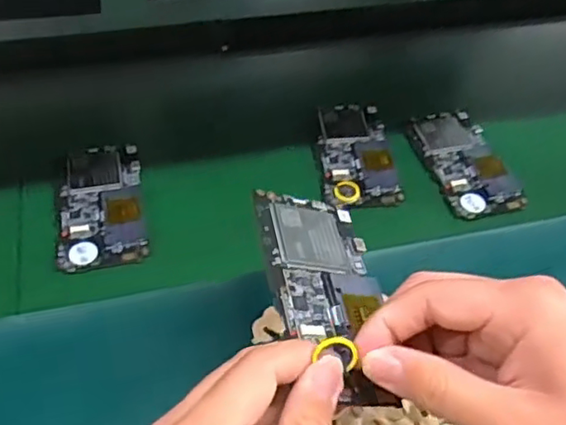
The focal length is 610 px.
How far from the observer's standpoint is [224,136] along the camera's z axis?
776 millimetres

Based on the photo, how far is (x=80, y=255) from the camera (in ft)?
1.453

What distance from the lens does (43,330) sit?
391 mm

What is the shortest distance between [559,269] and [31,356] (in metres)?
0.363

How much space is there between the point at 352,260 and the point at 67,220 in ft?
0.781

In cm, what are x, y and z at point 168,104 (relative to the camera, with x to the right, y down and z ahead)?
(-13.8, -13.1, 73.9)

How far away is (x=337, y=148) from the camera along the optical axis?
20.93 inches

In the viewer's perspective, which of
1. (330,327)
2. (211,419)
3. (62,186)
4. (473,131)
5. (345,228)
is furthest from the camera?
(473,131)

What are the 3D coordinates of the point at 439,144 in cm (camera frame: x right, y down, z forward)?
(13.9, -6.1, 53.8)

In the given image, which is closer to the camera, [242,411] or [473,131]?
[242,411]

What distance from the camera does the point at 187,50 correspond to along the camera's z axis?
729 millimetres

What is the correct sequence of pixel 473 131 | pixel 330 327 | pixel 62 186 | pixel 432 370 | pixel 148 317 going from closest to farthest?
pixel 432 370
pixel 330 327
pixel 148 317
pixel 62 186
pixel 473 131

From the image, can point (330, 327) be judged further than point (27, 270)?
No

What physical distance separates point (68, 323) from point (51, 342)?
0.052 ft

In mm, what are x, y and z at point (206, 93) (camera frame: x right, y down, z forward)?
(-94, -147, 751)

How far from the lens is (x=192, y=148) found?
0.765 meters

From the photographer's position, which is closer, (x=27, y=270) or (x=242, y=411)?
(x=242, y=411)

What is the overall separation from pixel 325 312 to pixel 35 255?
9.70 inches

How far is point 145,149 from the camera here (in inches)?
29.07

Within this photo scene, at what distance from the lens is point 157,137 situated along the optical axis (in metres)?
0.742

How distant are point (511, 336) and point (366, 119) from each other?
34.6cm

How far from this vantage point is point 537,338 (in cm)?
23.7

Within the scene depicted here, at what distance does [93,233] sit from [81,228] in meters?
0.012
